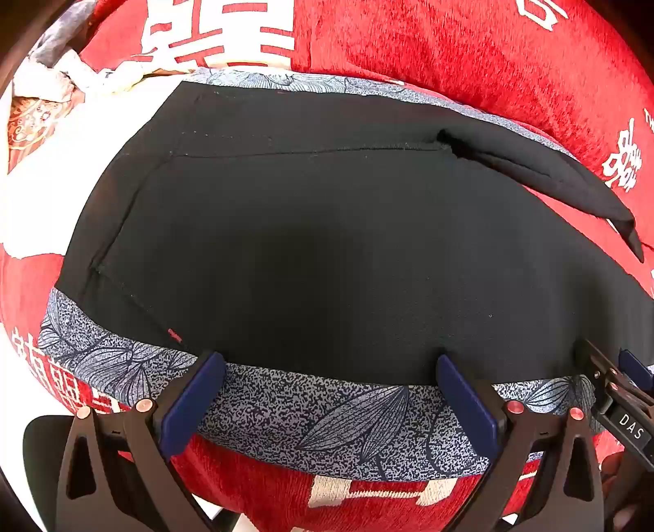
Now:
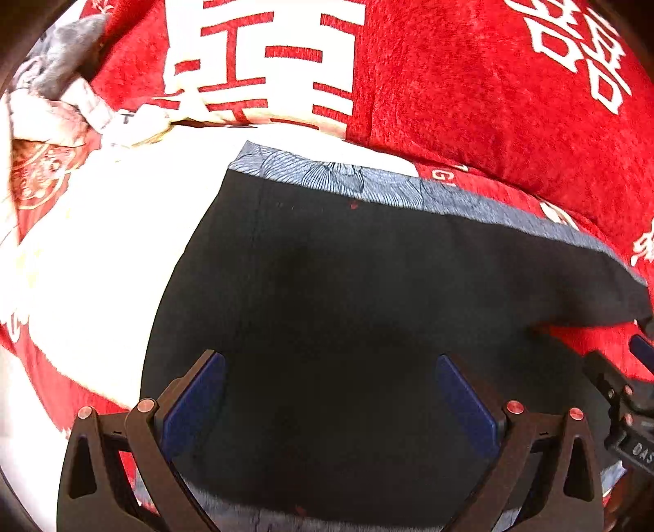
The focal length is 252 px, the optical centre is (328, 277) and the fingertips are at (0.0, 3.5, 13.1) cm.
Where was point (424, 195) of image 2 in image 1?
[347, 85]
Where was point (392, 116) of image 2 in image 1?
[328, 45]
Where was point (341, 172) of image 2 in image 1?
[274, 77]
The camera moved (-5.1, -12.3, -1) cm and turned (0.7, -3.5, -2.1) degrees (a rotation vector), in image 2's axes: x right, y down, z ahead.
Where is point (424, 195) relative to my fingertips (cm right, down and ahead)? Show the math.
Same point in image 1: (347, 85)
Lens distortion: too large to triangulate
Estimated depth ≈ 23.1 cm
Right of the camera ≈ 9.6 cm
Down from the camera ≈ -8.2 cm
From the fingertips = (right, down, depth) - fingertips = (9.6, -8.2, 23.1) - (0.0, 3.5, 13.1) = (9.6, -11.7, 10.0) cm
Between the fingers? no
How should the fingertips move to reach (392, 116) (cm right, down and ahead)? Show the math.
Same point in image 1: (328, 45)
Lens distortion: too large to triangulate
Estimated depth ≈ 24.5 cm
Right of the camera ≈ 7.5 cm
Down from the camera ≈ -18.8 cm
From the fingertips = (right, down, depth) - fingertips = (7.5, -18.8, 24.5) - (0.0, 3.5, 13.1) = (7.5, -22.3, 11.4) cm
Between the fingers? no
